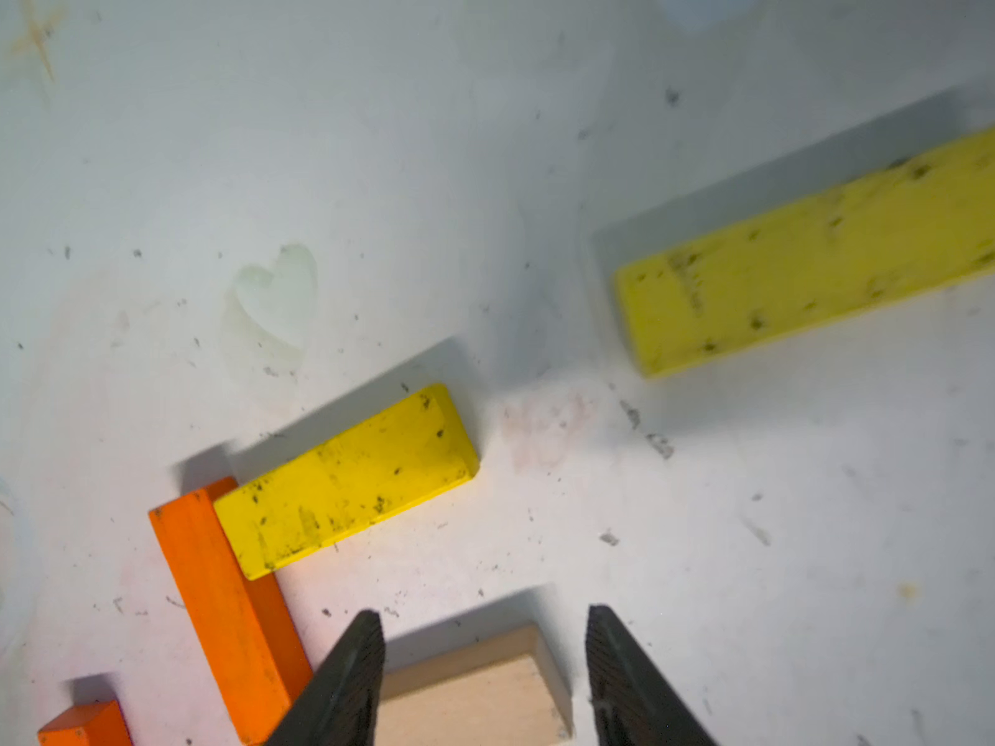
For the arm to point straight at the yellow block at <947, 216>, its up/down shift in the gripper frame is 8 centimetres up.
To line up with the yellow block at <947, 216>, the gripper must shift right.
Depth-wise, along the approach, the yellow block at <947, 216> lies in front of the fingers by 4 centimetres.
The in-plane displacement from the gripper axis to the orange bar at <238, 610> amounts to 8 centimetres left and 5 centimetres down.
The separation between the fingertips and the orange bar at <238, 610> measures 10 centimetres.
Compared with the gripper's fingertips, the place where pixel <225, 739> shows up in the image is lower.
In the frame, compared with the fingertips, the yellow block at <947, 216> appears higher.
